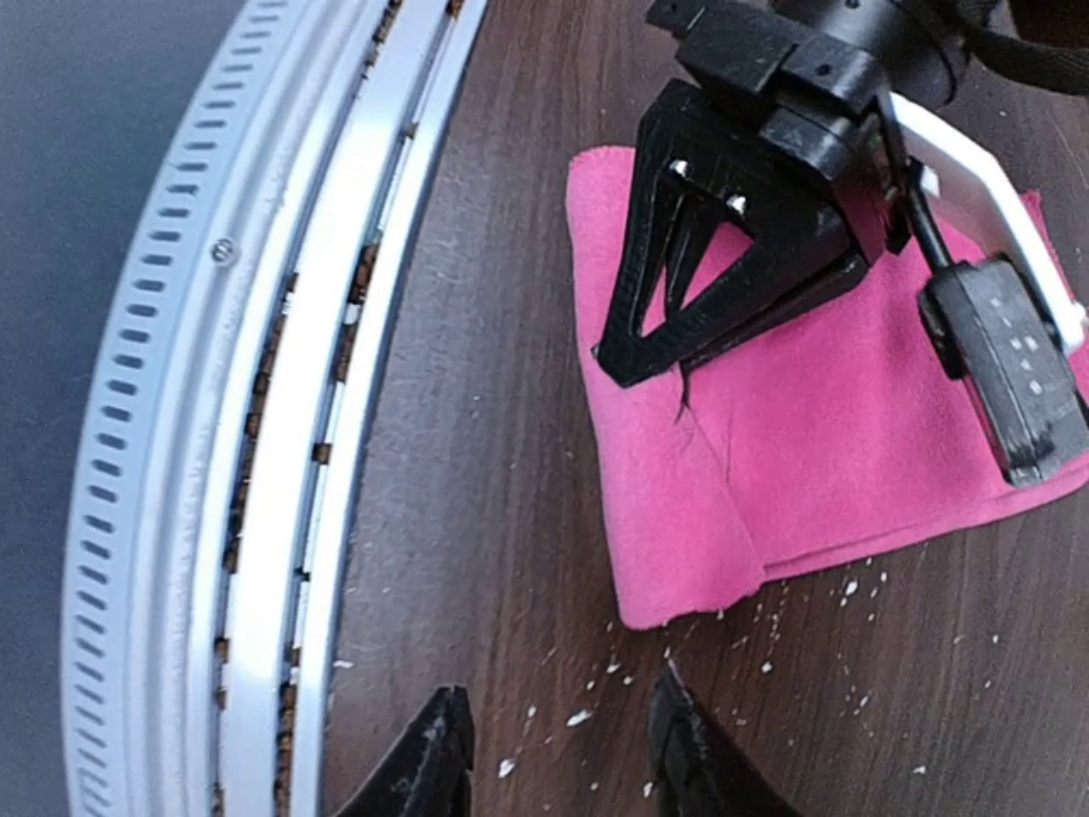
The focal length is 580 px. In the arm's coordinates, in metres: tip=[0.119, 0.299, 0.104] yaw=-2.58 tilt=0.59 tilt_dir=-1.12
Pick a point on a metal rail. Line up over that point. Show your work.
Metal rail: pixel (256, 443)
Spot straight below the gripper: (541, 616)
Gap right in the picture ≈ -0.106 m
Gap up in the picture ≈ 0.060 m
Picture right, in the arm's axes = (cos(yaw), sin(yaw)) = (cos(-2.58), sin(-2.58)) = (-0.846, -0.533)
Picture up, in the arm's axes = (-sin(yaw), cos(yaw)) = (0.533, -0.846)
Move = gap right · picture right + gap up · picture up = -0.106 · (-0.846, -0.533) + 0.060 · (0.533, -0.846) = (0.122, 0.006) m
Goal = tip + move = (0.119, 0.299) + (0.122, 0.006) = (0.241, 0.305) m
Distance to move = √(0.122² + 0.006²) = 0.122 m
Already lined up (within 0.02 m)? 0.122 ≥ 0.02, so no
